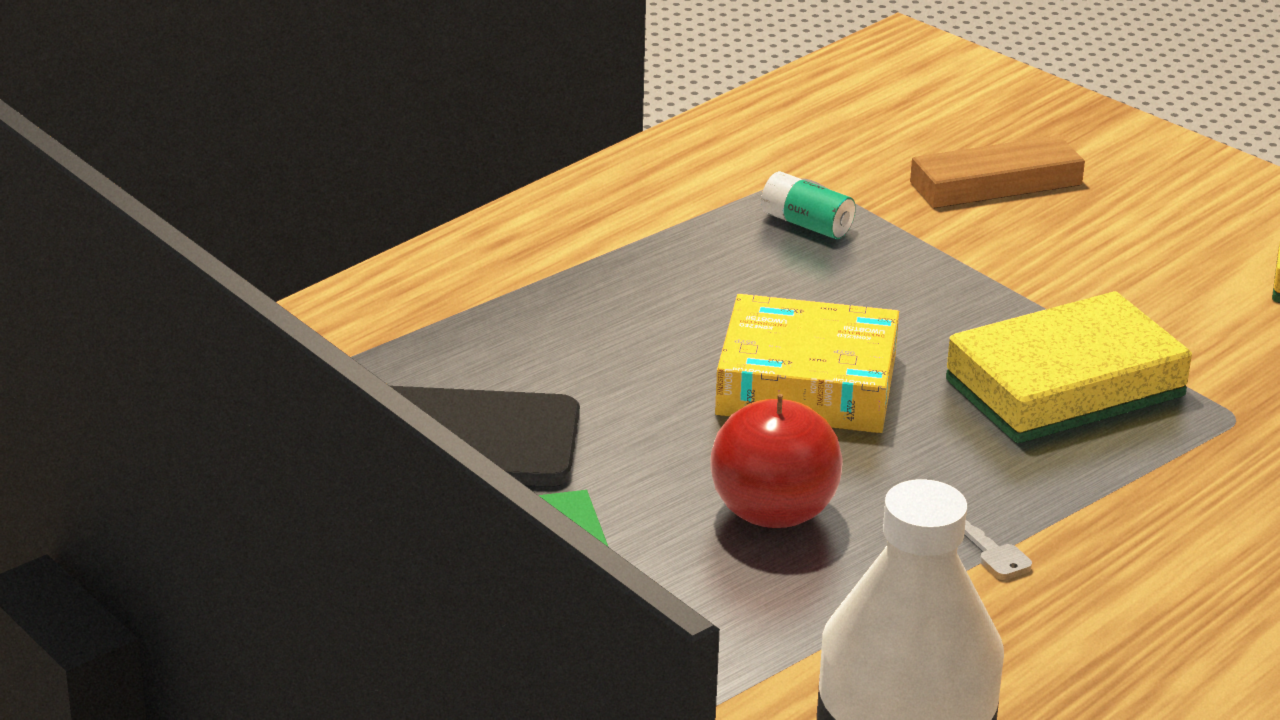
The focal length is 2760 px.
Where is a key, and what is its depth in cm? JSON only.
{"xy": [999, 556], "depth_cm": 134.8}
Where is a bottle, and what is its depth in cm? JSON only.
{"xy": [913, 623], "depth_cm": 101.8}
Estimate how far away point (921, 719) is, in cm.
102.5
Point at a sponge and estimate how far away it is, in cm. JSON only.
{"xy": [1067, 366], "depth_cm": 145.0}
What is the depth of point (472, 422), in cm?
143.0
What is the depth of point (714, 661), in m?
0.61
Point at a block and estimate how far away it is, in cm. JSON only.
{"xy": [997, 171], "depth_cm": 165.1}
